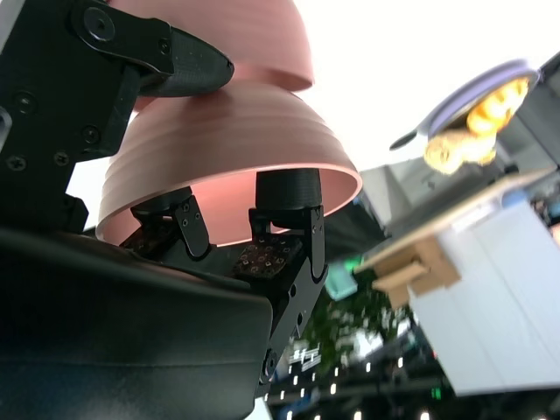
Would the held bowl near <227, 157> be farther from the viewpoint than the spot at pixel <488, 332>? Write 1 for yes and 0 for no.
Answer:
0
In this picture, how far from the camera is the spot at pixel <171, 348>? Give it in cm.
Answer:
6.7 cm.
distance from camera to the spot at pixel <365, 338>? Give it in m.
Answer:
3.840 m.
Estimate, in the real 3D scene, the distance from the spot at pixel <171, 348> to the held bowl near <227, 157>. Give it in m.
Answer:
0.063 m.
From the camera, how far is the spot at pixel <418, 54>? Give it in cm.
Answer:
40.8 cm.
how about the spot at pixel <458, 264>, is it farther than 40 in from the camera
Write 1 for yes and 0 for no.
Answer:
1
